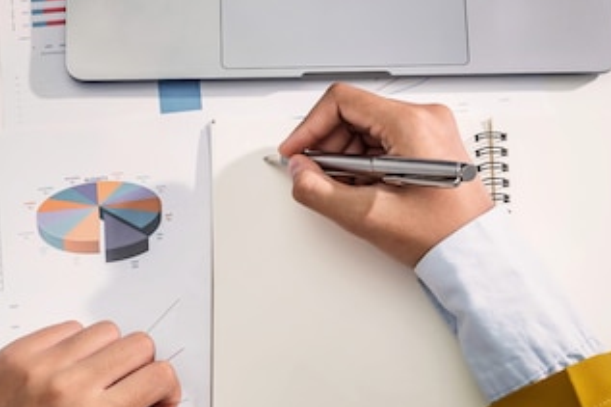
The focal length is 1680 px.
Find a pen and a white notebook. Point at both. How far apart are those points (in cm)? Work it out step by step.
Pen: pixel (390, 168), depth ≈ 89.6 cm
White notebook: pixel (403, 377), depth ≈ 91.3 cm
Difference in the image plane ≈ 11.3 cm
Depth difference = 91.3 - 89.6 = 1.7 cm
Total distance = √(difference in the image plane² + depth difference²) = √(11.3² + 1.7²) = 11.4 cm
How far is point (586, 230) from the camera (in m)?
0.94
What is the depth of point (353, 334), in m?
0.92
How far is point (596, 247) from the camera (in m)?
0.93
